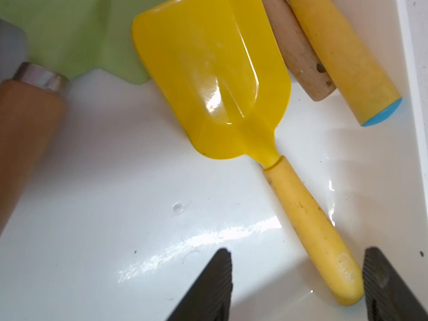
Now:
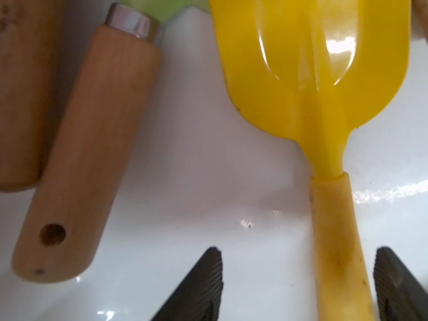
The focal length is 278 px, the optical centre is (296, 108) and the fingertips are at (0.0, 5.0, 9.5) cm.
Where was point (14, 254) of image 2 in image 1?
out of view
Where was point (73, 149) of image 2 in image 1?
out of view
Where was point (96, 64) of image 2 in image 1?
[5, 113]
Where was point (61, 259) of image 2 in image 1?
out of view
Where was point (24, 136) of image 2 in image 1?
out of view
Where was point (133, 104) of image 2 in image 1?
[39, 148]
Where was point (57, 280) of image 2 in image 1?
out of view
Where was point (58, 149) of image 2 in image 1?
out of view
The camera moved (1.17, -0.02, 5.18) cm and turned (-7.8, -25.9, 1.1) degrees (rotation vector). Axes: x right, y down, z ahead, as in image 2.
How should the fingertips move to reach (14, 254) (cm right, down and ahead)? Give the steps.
Same point in image 1: out of view, so can't triangulate
Depth: about 8.7 cm
Right of the camera: about -8.9 cm
Down from the camera: about 4.3 cm
From the fingertips = (right, down, depth) - fingertips = (-8.9, 4.3, 8.7) - (0.0, 5.0, 9.5) = (-8.9, -0.7, -0.8) cm
Between the fingers? no
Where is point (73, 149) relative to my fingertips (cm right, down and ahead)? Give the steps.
Same point in image 1: out of view, so can't triangulate
Depth: about 8.9 cm
Right of the camera = (x - centre x) * depth / focal length = (73 - 296) * 8.9 / 278 = -7.1 cm
Down from the camera = (y - centre y) * depth / focal length = (149 - 108) * 8.9 / 278 = 1.3 cm
From the fingertips = (right, down, depth) - fingertips = (-7.1, 1.3, 8.9) - (0.0, 5.0, 9.5) = (-7.1, -3.7, -0.6) cm
Between the fingers? no
